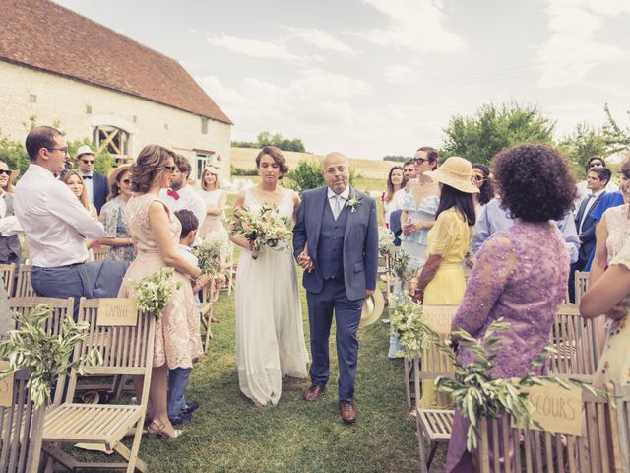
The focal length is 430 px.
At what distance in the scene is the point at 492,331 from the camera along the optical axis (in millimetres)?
1921

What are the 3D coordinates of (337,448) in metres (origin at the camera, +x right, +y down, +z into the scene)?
(0.19, 1.81, 3.66)

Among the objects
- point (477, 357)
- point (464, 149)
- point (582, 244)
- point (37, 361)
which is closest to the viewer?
point (477, 357)

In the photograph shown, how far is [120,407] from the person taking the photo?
129 inches

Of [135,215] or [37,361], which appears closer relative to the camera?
[37,361]

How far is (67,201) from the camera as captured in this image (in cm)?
370

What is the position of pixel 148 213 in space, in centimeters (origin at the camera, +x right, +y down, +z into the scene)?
(-134, -19, 344)

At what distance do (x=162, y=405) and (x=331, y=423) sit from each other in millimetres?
1540

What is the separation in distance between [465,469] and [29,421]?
2.41m

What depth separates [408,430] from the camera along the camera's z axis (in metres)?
3.96

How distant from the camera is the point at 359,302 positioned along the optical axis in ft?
13.8

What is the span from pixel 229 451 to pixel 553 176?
3188 millimetres

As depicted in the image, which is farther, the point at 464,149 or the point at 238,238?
the point at 464,149

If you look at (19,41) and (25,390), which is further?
(19,41)

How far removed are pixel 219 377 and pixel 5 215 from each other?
418 cm

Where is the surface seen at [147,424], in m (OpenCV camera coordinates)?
(-1.51, 1.69, 3.87)

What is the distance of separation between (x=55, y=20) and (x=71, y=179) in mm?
22572

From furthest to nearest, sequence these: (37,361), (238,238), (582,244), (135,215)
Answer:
1. (582,244)
2. (238,238)
3. (135,215)
4. (37,361)

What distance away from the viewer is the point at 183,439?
375 cm

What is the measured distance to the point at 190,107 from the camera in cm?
2933

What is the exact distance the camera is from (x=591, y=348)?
359 cm

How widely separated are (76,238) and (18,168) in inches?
516

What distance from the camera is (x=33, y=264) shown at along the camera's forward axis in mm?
3900
